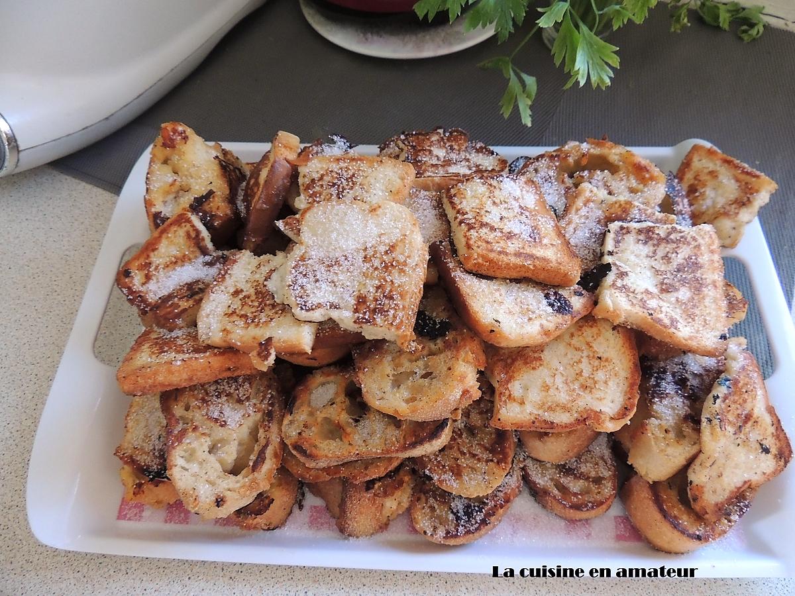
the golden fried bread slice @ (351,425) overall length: 9.1 cm.
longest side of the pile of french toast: 34.9 cm.
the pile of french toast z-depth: 43.4 cm.
